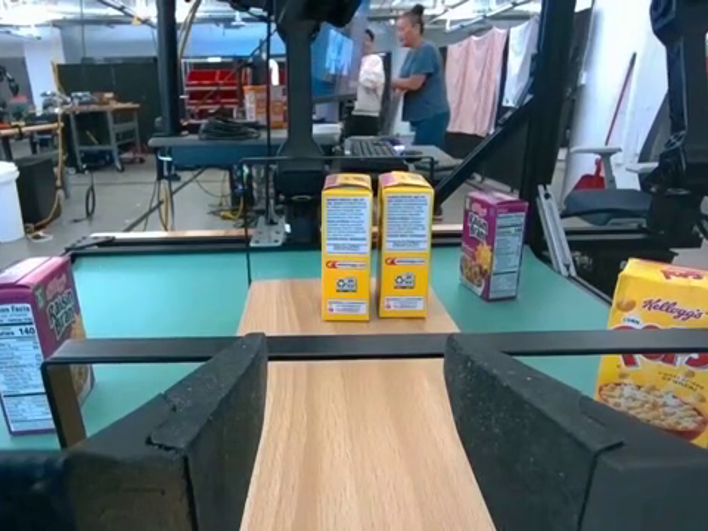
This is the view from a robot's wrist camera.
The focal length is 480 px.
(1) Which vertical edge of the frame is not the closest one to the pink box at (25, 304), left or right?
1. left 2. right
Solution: 2
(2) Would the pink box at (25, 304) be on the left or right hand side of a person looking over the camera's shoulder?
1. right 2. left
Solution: 2
